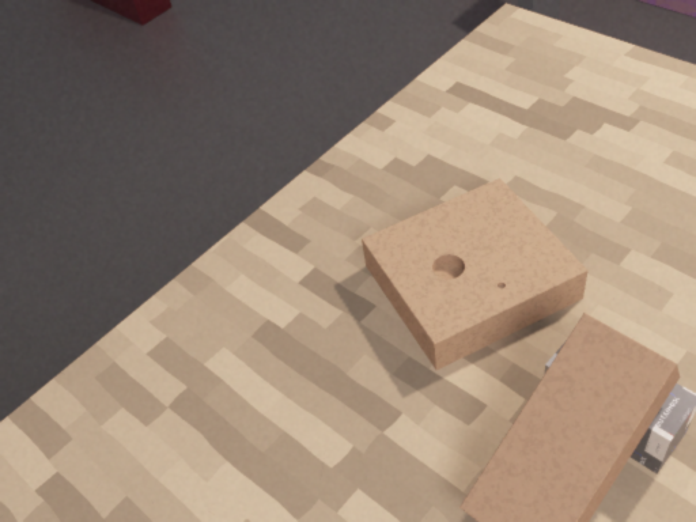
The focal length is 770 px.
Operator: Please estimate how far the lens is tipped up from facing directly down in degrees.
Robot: 41
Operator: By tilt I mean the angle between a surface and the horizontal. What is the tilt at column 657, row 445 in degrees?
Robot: 90
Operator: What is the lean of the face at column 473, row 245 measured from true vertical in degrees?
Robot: 90
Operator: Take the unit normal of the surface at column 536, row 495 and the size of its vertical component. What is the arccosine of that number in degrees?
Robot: 27
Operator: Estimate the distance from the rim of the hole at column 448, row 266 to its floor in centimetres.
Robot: 1
